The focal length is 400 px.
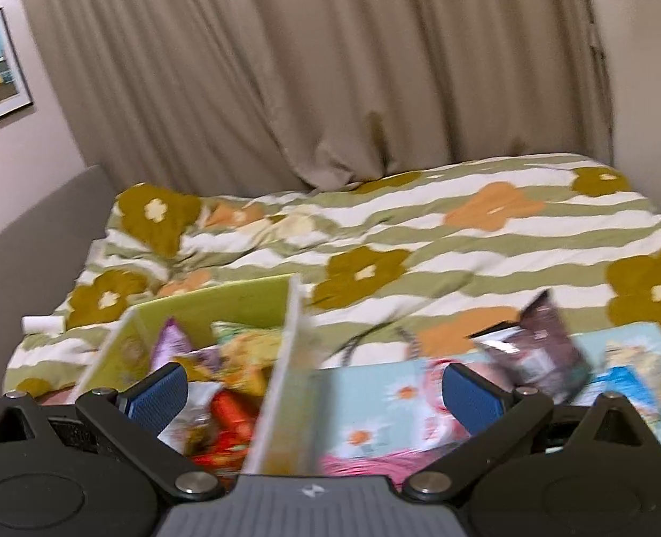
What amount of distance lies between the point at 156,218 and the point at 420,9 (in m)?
1.151

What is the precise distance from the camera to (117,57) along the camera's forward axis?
1278 millimetres

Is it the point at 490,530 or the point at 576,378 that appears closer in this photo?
the point at 490,530

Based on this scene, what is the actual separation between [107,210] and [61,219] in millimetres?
265

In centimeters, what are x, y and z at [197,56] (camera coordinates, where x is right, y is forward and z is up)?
(-48.5, 127.2, 79.1)

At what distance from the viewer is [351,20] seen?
1.110 metres

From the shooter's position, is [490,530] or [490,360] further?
[490,360]

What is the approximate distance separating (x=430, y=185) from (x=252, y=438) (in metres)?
1.009

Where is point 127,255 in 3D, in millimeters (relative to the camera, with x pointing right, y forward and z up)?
(-694, 1241, 47)

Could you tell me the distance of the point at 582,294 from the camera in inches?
26.48

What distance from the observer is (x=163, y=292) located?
3.765 feet

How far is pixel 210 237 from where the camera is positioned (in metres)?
1.215

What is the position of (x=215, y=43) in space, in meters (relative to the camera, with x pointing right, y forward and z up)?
(-0.402, 1.222, 0.810)

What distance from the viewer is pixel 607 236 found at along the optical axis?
2.523ft

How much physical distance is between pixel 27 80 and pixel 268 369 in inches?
66.69

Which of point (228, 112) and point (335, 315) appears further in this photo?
point (228, 112)

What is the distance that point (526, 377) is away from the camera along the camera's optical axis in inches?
12.46

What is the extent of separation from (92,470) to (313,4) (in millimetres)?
1400

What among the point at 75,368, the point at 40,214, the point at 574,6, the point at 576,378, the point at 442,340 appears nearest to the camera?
the point at 576,378

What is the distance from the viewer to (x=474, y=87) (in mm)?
1247

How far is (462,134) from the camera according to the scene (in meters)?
1.372

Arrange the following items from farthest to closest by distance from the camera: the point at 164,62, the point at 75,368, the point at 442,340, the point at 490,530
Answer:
the point at 164,62
the point at 75,368
the point at 442,340
the point at 490,530

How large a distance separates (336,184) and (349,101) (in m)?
0.296
